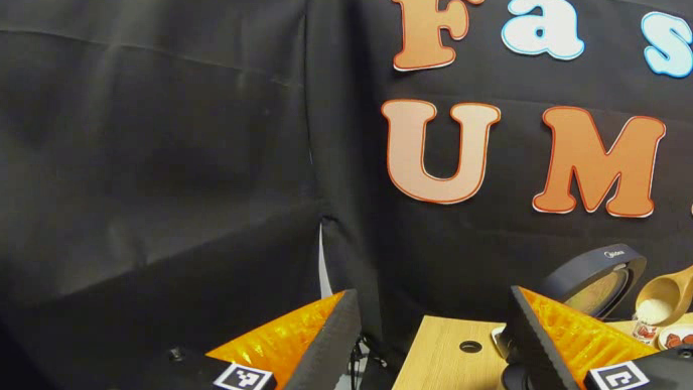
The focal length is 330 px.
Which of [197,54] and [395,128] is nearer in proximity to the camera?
[197,54]

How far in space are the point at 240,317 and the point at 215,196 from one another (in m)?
0.313

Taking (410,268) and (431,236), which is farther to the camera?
(410,268)

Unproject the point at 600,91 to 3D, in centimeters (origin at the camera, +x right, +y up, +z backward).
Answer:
(63.2, 29.2, -58.4)

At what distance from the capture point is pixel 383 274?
106.2 centimetres

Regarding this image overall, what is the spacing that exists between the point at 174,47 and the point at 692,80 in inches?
50.01

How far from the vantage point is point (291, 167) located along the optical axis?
2.910 ft

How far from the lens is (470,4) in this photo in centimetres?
68.8

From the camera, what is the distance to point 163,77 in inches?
18.78

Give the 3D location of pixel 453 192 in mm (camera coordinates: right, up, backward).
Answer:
(285, 3, -824)

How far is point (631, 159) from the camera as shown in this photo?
0.574 meters

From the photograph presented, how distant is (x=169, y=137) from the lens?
0.513 metres

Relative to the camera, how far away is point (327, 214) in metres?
1.026

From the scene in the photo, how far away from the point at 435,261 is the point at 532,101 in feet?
1.905

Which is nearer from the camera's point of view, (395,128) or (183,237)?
(183,237)

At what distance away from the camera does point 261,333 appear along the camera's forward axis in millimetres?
117

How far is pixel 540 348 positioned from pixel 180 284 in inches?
23.19

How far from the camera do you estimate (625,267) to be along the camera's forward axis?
0.969ft

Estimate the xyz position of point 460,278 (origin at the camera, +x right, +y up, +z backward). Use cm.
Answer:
(32.2, -28.8, -87.9)

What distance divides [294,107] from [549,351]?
0.902 metres

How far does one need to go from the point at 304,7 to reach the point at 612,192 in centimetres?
111.9
